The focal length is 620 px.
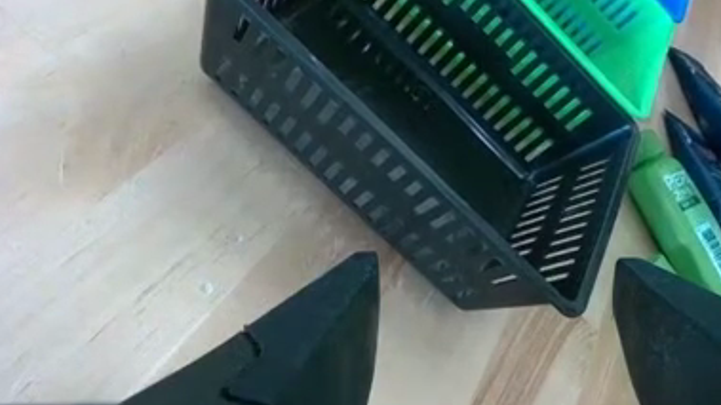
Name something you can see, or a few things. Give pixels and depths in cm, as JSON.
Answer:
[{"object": "black bin", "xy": [398, 111], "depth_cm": 27.0}]

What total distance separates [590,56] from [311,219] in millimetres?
208

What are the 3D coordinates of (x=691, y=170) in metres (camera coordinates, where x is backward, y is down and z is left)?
(-0.346, -0.019, -0.199)

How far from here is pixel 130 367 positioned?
179 millimetres

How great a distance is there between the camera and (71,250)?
18.5cm

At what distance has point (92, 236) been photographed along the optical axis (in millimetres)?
189

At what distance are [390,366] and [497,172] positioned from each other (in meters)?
0.112

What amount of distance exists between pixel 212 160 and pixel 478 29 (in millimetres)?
128

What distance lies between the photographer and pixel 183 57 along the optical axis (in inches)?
9.07

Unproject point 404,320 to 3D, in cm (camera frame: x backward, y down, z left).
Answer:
(-22.5, 4.2, -1.7)

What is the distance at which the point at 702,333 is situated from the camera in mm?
73

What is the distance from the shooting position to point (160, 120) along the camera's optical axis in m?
0.215

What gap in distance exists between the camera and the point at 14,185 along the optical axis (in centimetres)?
18.5

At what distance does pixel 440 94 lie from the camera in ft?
0.936

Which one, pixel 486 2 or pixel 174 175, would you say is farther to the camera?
pixel 486 2

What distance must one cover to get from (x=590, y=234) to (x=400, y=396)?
87 mm

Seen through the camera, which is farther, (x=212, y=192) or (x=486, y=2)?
(x=486, y=2)

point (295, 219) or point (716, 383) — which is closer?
point (716, 383)
